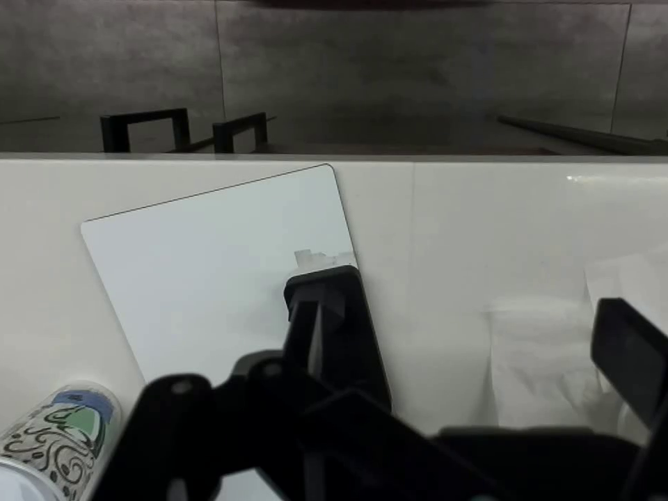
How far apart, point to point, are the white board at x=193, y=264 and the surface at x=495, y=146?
about 103.6 centimeters
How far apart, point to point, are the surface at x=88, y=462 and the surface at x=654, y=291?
about 46.7 centimeters
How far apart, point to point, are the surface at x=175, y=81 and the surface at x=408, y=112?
about 58.2 centimeters
